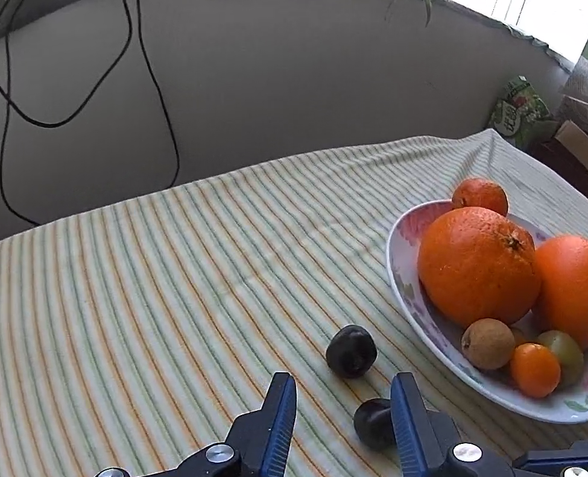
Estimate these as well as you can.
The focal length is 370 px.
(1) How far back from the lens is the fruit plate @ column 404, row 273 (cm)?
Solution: Its depth is about 19.5 cm.
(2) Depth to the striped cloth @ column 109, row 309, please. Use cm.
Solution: Estimated at 18.4 cm.
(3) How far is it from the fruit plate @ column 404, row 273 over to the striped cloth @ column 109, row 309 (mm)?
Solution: About 164 mm, straight-line.
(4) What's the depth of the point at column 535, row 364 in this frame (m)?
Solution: Roughly 0.137 m.
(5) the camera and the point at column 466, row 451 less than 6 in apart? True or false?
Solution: True.
